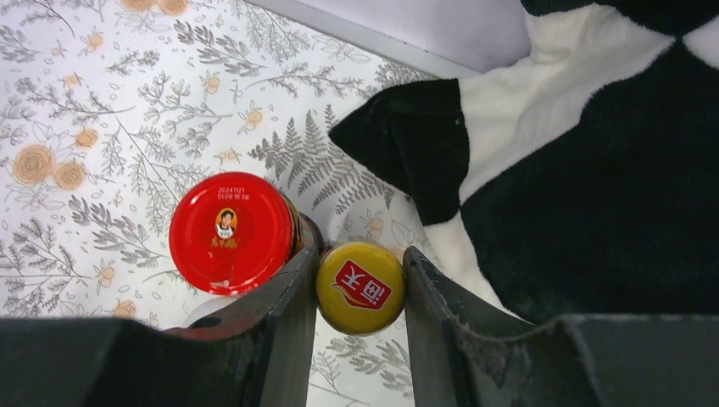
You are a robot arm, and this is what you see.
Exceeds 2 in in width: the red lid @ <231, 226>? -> Yes
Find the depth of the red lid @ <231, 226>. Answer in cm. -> Somewhere near 19.0 cm.
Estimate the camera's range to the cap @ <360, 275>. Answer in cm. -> Close to 12.5 cm.
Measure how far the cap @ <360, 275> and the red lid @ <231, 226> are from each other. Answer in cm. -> 9.4 cm or so.
